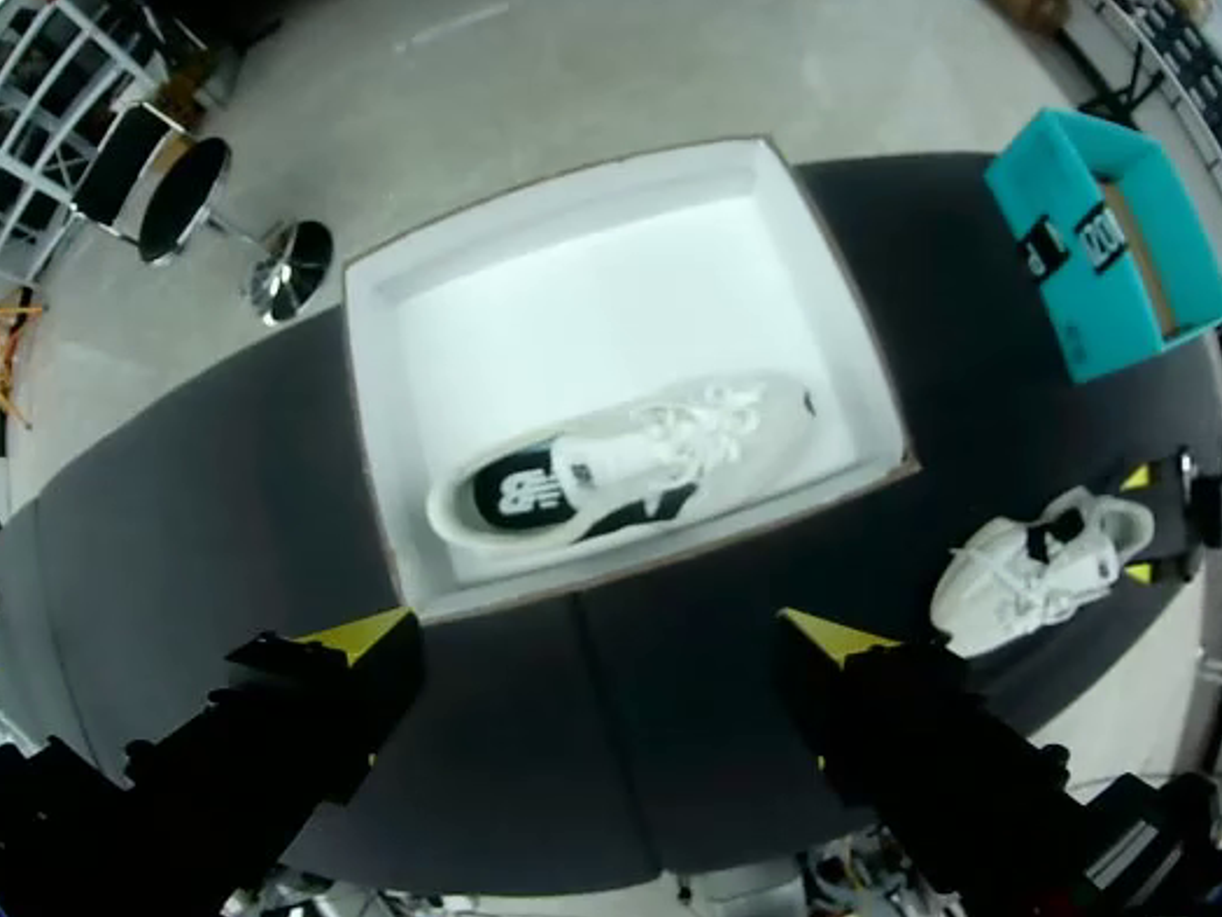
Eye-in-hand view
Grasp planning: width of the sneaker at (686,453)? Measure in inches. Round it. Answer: 3 inches
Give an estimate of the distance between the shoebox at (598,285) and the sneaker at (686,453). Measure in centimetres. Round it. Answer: 19 centimetres
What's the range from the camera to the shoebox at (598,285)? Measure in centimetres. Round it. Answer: 43 centimetres
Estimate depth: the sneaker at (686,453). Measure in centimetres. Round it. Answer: 32 centimetres
